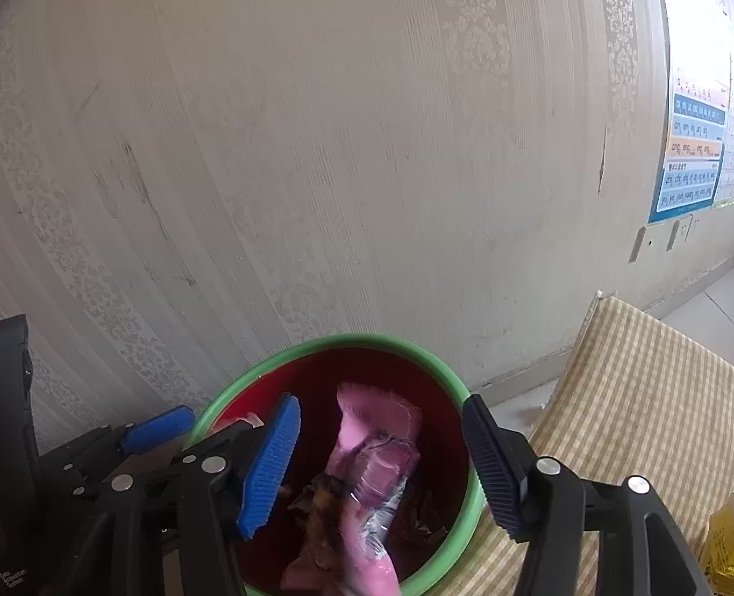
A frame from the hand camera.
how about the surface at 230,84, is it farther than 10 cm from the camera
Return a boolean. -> True
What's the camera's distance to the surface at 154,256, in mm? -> Maybe 325 mm.
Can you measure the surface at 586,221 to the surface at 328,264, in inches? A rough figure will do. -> About 16 in apart.
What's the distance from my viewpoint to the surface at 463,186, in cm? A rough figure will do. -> It's 37 cm away.
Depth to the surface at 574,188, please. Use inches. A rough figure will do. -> It's roughly 16 in from the lens.
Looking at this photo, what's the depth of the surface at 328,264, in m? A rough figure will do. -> Depth: 0.39 m.
